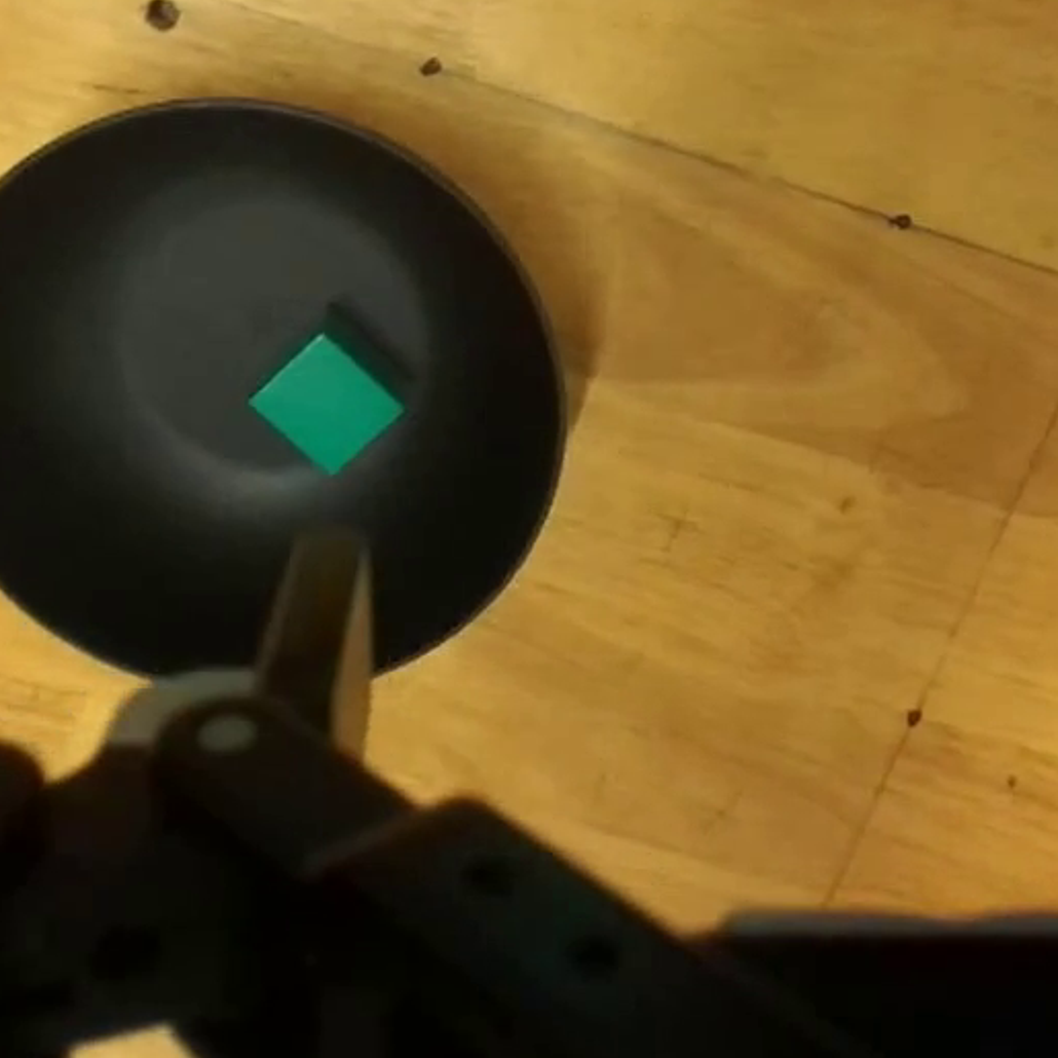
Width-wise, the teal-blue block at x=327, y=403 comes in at 3 cm.
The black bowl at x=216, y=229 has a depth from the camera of 44 cm.
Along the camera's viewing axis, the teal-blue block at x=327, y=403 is 43 cm out.
